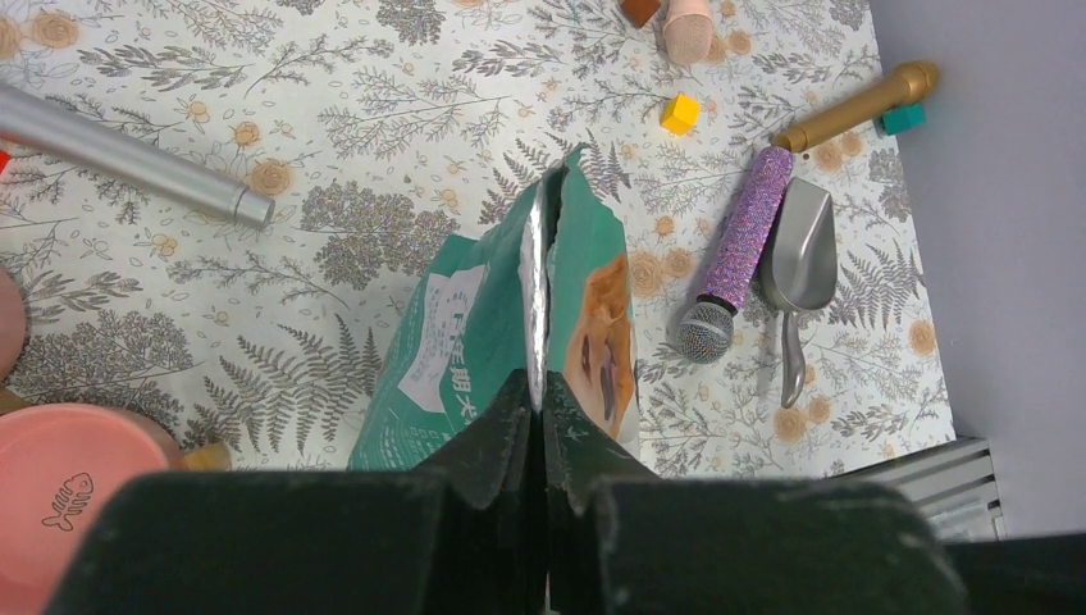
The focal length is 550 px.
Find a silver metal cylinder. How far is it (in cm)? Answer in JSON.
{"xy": [46, 128], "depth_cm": 36.7}
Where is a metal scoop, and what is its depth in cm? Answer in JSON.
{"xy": [797, 274], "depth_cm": 55.2}
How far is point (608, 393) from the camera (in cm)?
23.6
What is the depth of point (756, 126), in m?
0.593
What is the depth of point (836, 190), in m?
0.619
